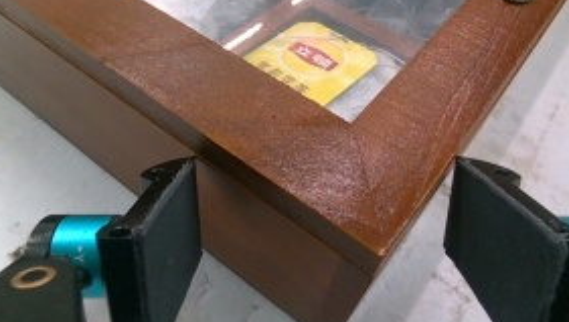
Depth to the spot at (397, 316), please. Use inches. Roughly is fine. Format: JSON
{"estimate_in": 5}

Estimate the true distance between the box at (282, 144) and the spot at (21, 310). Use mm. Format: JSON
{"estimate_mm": 54}

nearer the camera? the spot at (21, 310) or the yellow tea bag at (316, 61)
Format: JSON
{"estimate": "spot at (21, 310)"}

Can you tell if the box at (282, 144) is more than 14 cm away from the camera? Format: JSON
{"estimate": false}

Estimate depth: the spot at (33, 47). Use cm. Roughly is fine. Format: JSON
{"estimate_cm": 12}

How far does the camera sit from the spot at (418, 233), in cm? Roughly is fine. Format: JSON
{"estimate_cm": 15}

